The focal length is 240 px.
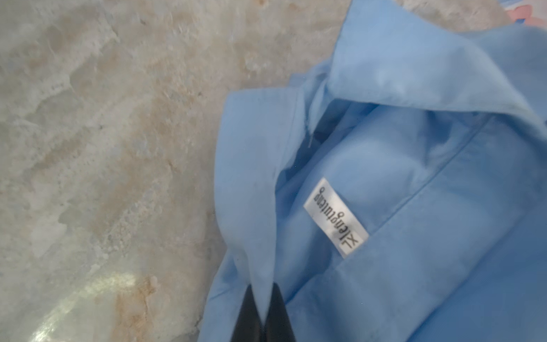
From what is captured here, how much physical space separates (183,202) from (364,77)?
11.1 centimetres

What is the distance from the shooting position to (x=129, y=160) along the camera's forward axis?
126 millimetres

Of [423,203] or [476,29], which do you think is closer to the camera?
[423,203]

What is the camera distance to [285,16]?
0.545 ft

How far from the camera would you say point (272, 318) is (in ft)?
0.25

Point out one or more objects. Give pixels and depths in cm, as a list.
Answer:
- cloth [441,201]: 10.6 cm

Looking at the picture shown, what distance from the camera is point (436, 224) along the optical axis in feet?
0.35

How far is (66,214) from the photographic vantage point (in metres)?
0.12

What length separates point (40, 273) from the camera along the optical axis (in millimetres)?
111

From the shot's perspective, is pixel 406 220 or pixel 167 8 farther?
pixel 167 8

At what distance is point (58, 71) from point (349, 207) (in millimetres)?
161

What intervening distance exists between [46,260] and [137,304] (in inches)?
1.91

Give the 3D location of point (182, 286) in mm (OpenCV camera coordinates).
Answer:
(-51, 60, 132)

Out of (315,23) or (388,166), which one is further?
(315,23)

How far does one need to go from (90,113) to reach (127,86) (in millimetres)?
23

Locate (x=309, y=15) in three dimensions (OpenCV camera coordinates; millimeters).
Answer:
(27, -108, 173)

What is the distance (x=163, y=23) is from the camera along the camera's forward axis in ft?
0.45

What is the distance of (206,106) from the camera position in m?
0.14
